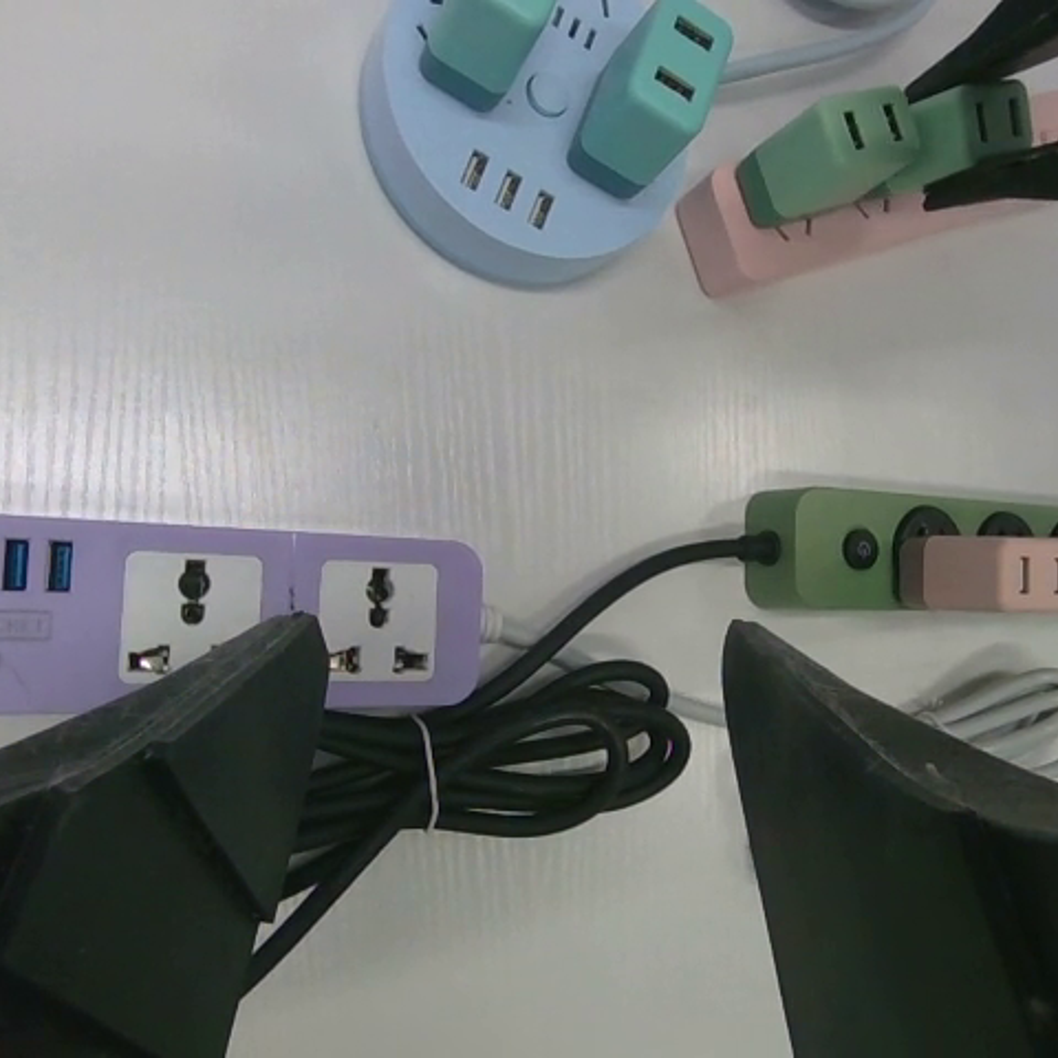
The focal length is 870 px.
Give your best guess for how wide the green plug seen at (858, 137) is. (Unit: inches)
=> 1.3 inches
If you stretched a string from the pink power strip seen at (737, 258) straight to the green plug seen at (858, 137), how long would it be (inches)?
=> 2.1 inches
